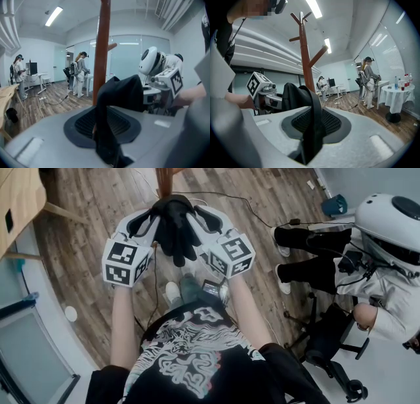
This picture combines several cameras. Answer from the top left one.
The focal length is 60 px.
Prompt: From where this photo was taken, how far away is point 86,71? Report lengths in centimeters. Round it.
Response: About 172 centimeters.

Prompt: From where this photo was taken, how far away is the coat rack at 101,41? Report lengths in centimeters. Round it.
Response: About 12 centimeters.

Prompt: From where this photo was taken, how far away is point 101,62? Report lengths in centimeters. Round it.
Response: About 13 centimeters.

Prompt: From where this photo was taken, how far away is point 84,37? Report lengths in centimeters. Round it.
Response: About 226 centimeters.

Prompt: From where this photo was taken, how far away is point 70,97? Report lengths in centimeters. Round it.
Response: About 186 centimeters.

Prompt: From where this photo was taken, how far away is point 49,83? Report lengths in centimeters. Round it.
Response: About 246 centimeters.

